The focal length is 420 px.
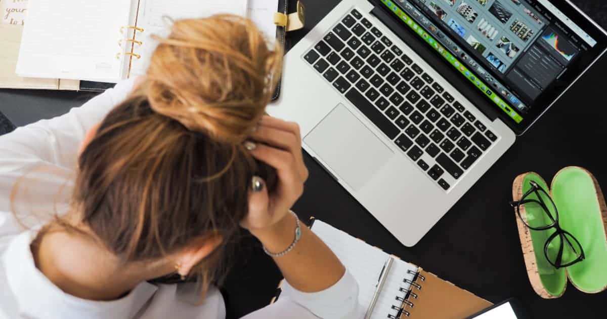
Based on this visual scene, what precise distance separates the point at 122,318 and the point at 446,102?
1.91ft

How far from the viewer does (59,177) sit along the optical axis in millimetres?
561

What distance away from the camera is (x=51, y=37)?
2.22 feet

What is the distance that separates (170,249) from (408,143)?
0.46 m

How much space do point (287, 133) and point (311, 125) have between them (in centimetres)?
29

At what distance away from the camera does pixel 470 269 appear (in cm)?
69

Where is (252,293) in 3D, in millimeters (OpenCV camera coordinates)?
(-79, 209, 655)

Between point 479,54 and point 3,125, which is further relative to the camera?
point 3,125

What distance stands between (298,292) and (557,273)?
0.42 m

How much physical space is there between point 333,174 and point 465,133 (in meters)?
0.23

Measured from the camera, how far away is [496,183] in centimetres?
72

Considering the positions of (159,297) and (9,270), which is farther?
(159,297)

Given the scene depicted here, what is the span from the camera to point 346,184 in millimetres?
690

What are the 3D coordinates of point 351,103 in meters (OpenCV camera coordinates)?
(0.08, -0.10, 0.72)

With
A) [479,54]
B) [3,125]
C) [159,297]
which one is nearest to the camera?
[159,297]

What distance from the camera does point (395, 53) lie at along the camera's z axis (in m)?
0.73

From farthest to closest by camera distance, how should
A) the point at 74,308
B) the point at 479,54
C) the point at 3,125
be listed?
1. the point at 3,125
2. the point at 479,54
3. the point at 74,308

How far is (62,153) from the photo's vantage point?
581mm

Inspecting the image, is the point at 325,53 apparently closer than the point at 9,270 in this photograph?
No

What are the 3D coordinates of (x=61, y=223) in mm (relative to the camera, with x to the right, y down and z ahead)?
(-243, 64, 422)

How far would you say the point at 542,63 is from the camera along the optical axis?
59 cm

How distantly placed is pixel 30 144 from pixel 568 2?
0.70m

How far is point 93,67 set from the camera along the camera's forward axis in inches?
26.6
